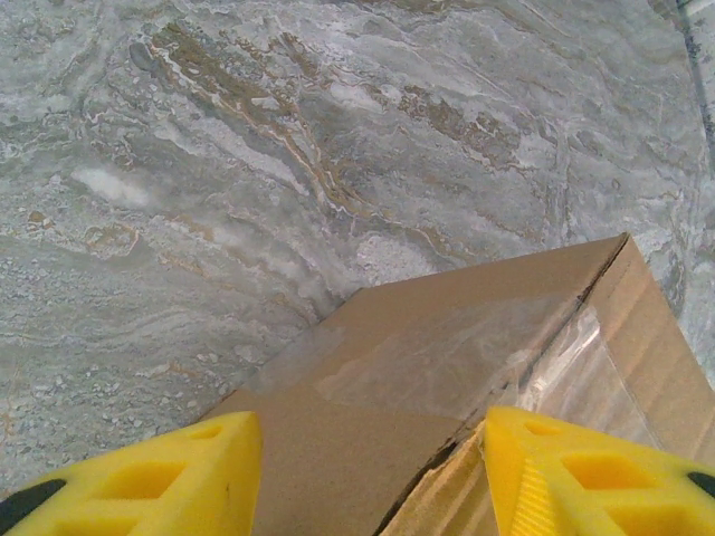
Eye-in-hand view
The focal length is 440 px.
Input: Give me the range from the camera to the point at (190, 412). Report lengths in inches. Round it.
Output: 8 inches
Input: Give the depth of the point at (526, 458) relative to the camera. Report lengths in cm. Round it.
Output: 7 centimetres
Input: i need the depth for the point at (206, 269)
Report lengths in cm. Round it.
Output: 23 centimetres
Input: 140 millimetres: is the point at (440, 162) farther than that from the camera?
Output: yes
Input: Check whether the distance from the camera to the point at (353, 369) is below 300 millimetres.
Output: yes
